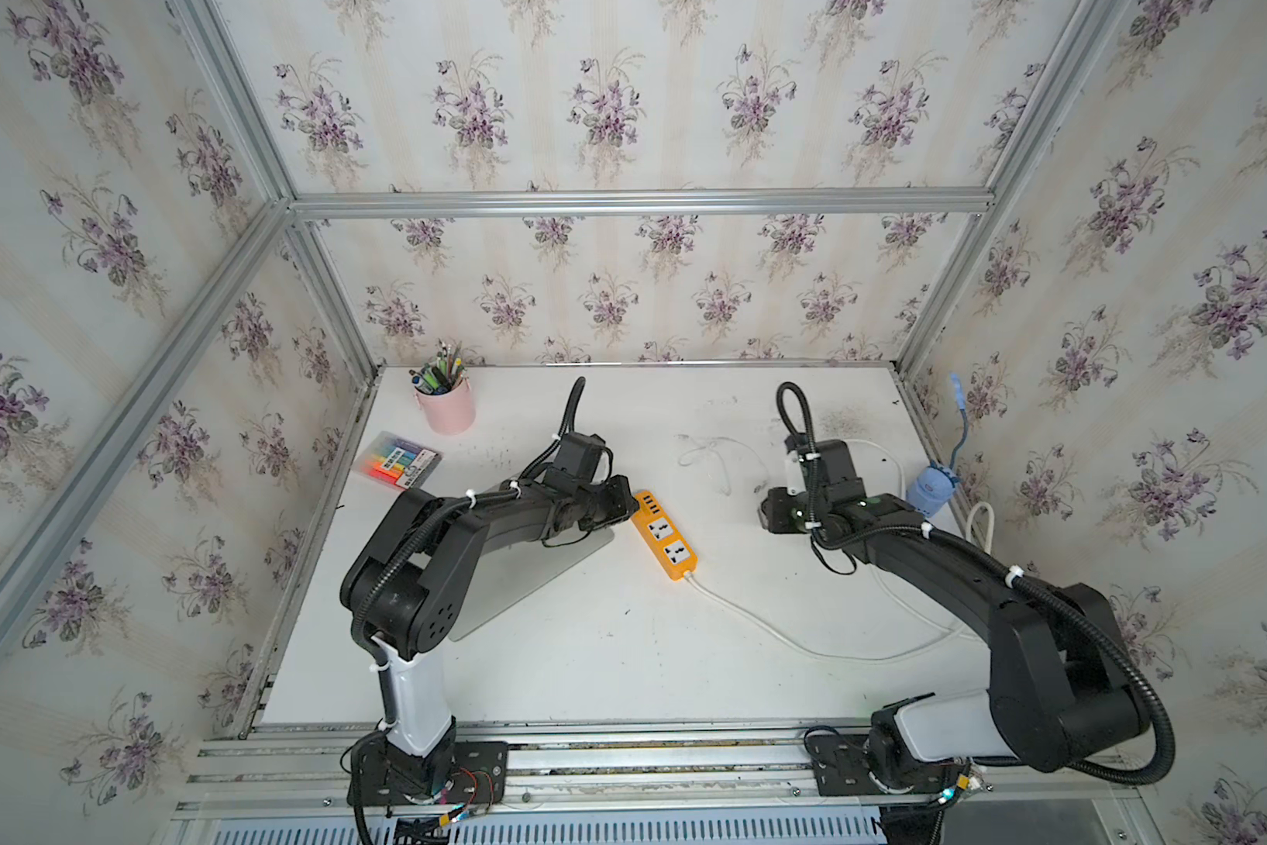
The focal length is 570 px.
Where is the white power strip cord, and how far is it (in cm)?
(695, 603), 89.7 cm
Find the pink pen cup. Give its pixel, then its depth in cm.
(452, 412), 104.3 cm
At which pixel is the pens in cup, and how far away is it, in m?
(447, 371), 1.049 m
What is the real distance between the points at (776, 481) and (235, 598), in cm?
89.0
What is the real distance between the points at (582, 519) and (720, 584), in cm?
25.5
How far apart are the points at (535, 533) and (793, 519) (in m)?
0.36
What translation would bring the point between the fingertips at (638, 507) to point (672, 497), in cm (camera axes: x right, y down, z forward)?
5.9, -1.2, 3.8
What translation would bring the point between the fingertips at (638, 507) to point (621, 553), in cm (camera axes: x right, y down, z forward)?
-2.9, 7.4, -1.3
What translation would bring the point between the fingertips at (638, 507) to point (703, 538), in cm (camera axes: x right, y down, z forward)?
10.8, 5.1, -0.4
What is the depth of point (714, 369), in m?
1.24
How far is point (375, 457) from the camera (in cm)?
105.6
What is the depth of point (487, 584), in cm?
90.1
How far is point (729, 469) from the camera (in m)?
1.06
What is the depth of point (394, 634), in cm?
48.9
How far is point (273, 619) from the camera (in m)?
0.91
